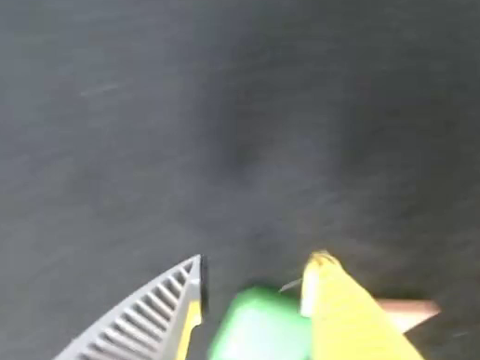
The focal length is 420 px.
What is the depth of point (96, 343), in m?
0.09
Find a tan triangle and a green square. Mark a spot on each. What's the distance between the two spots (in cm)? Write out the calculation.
Tan triangle: pixel (412, 312), depth ≈ 16.3 cm
Green square: pixel (260, 338), depth ≈ 16.3 cm
Gap in the image plane ≈ 5.9 cm
Depth gap = 16.3 - 16.3 = 0.0 cm
Distance = sqrt(gap in the image plane^2 + depth gap^2) = sqrt(5.9^2 + 0.0^2) = 5.9 cm
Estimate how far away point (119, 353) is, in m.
0.09
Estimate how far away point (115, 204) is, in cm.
14.5
